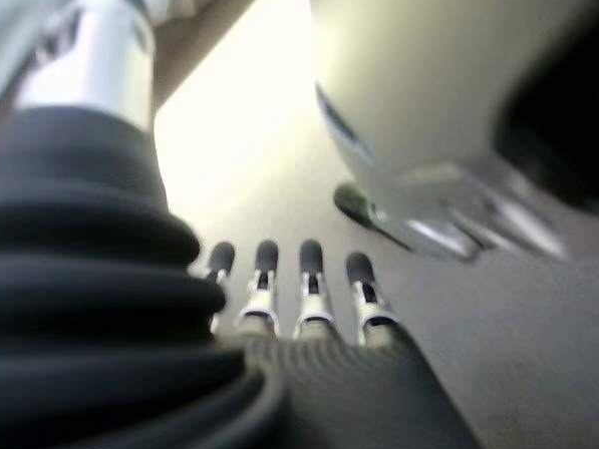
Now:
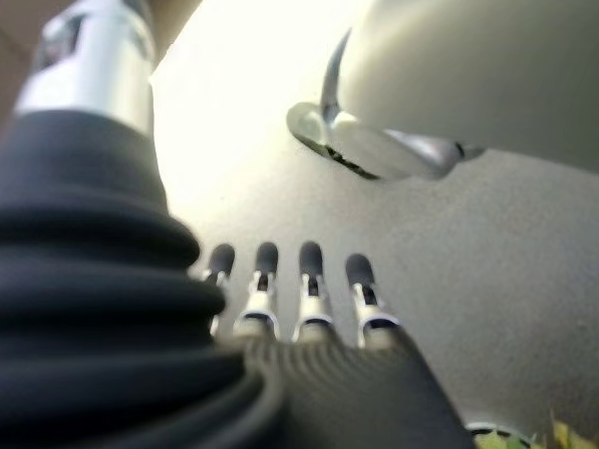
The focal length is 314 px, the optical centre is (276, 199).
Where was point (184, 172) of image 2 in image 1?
[184, 206]
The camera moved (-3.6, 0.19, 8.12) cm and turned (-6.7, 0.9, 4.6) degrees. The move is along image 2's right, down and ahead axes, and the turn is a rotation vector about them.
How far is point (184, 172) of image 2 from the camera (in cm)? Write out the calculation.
In image 1: (184, 206)
Lens distortion: small
With the camera's turn undone = (184, 206) rotated by (6.7, -0.9, -4.6) degrees = (178, 177)
Parallax in x = 178 - 184 = -6 px, too small to triangulate
Depth ~ 55.7 cm
